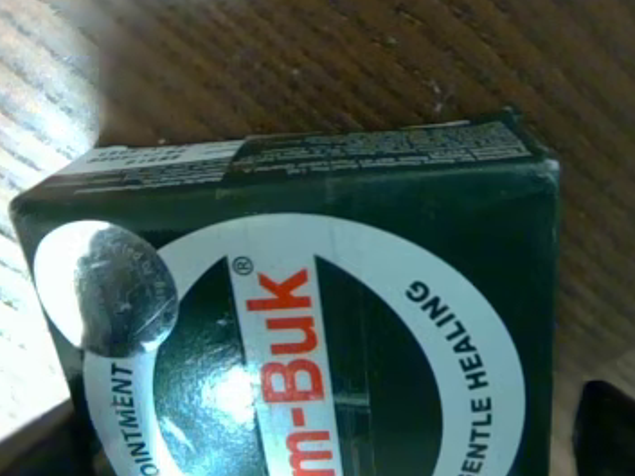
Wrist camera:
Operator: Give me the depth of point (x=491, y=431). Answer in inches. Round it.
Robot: 3 inches
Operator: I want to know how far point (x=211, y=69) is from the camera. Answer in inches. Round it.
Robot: 3 inches
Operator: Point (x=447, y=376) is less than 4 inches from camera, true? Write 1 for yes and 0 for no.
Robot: 1
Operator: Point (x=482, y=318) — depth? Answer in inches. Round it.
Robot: 3 inches
